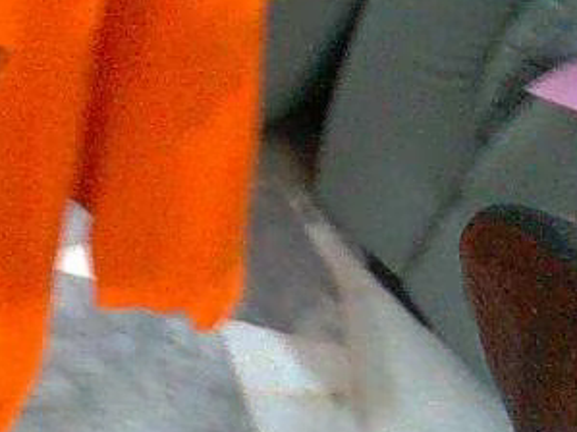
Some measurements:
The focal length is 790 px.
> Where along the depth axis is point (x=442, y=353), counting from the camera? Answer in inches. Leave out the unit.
40
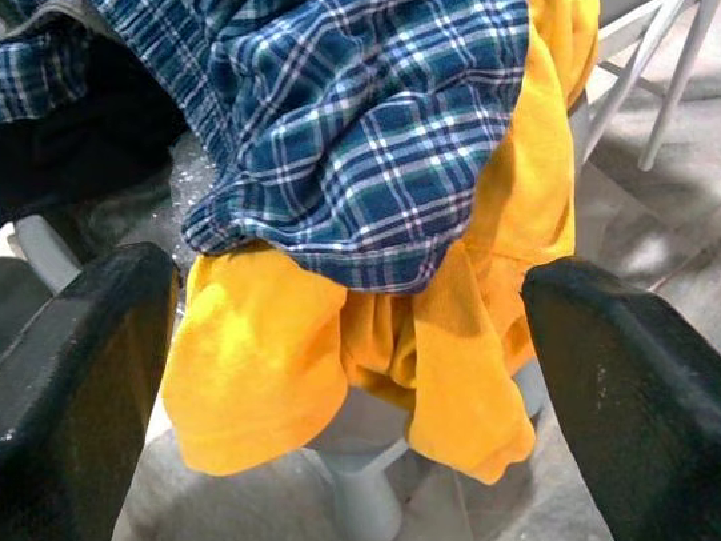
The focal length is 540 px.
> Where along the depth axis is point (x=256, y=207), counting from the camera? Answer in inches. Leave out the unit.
7
